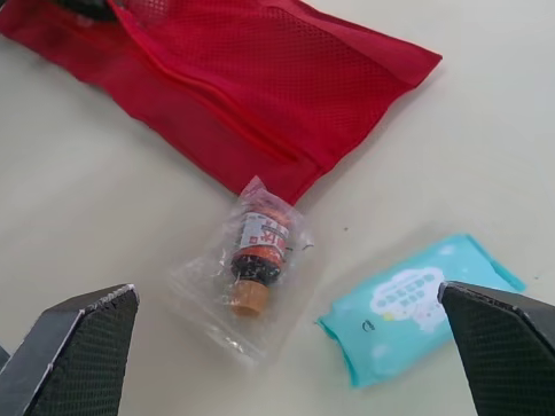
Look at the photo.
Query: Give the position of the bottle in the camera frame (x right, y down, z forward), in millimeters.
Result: (10, -5, 244)
